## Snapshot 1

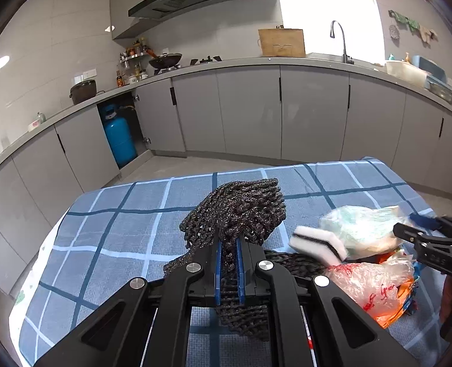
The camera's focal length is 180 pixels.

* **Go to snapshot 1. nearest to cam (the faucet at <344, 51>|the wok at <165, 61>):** the faucet
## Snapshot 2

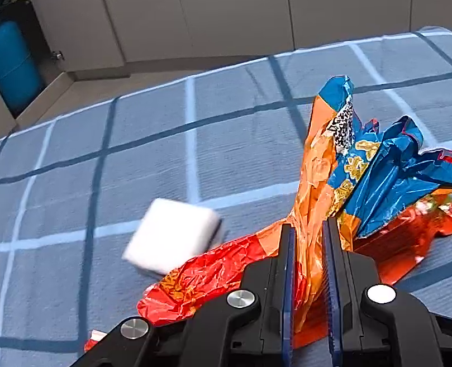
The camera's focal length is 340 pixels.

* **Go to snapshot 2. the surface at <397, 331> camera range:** 0.2 ft
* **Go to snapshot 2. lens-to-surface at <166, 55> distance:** 4.7 ft
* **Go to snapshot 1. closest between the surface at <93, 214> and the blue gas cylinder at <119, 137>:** the surface at <93, 214>
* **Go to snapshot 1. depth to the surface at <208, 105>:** 4.0 ft
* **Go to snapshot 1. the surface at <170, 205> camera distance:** 1.1 ft
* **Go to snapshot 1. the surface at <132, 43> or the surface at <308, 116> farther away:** the surface at <132, 43>
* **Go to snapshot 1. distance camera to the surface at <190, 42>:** 4.7 ft
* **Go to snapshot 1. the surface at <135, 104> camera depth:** 4.8 ft
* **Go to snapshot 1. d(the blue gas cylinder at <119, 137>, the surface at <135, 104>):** 1.1 ft
